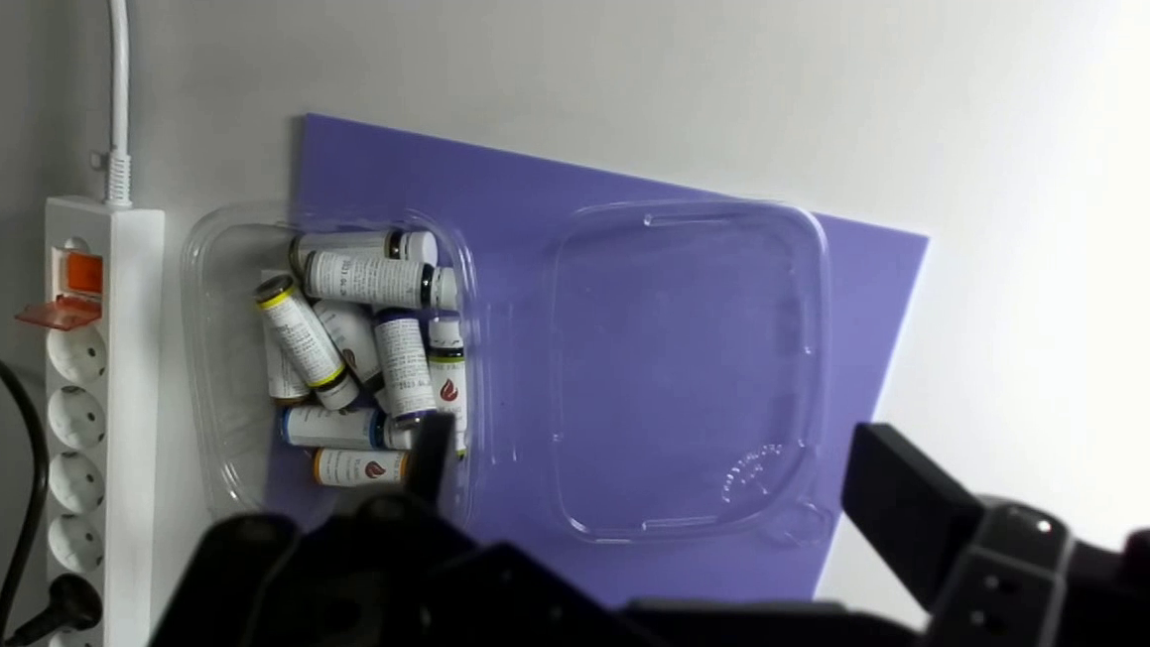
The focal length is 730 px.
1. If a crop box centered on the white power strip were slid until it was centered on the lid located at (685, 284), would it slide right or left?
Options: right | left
right
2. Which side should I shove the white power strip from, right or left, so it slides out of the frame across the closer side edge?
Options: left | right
right
